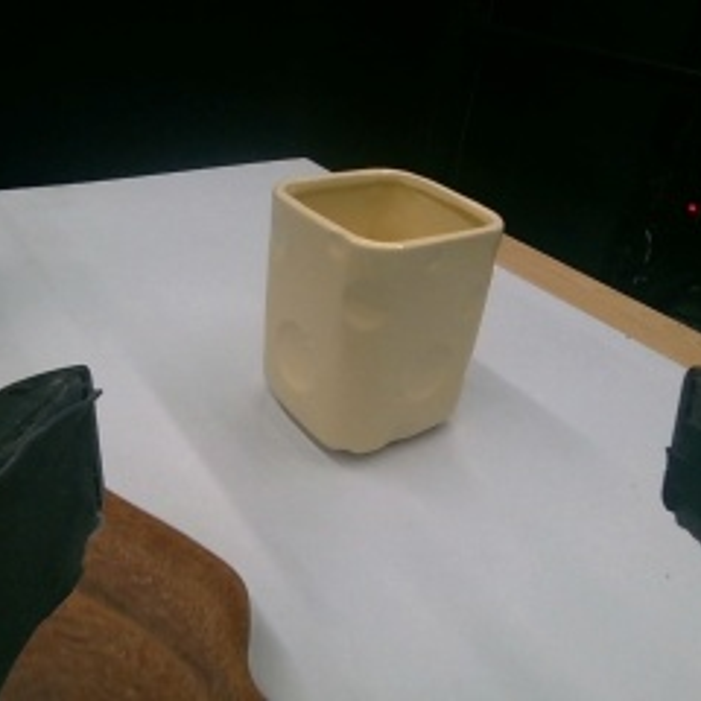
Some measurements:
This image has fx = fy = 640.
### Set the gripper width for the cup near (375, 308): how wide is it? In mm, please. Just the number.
96

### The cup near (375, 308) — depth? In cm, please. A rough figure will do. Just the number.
25

